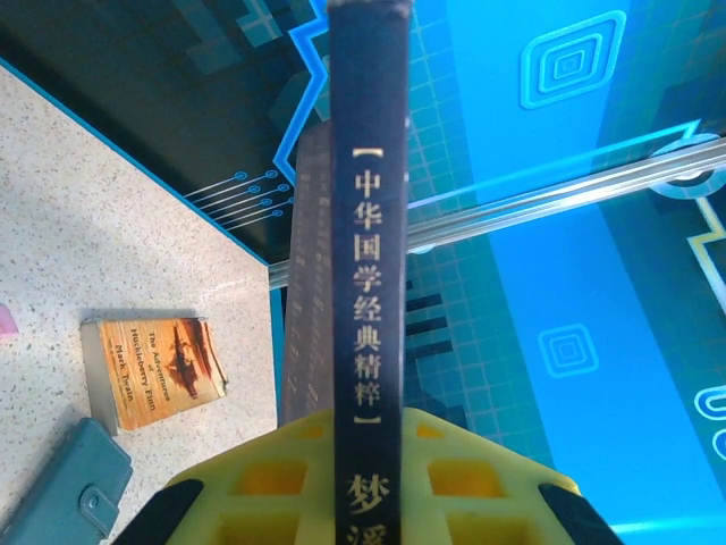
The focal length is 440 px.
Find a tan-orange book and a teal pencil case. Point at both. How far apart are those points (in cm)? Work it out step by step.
Tan-orange book: at (160, 369), depth ≈ 46.5 cm
Teal pencil case: at (64, 489), depth ≈ 33.9 cm
Difference in the image plane ≈ 6.8 cm
Depth difference = 46.5 - 33.9 = 12.6 cm
Distance = √(difference in the image plane² + depth difference²) = √(6.8² + 12.6²) = 14.3 cm
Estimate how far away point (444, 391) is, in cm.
72.7
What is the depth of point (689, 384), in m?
0.614
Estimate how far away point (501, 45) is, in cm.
50.2
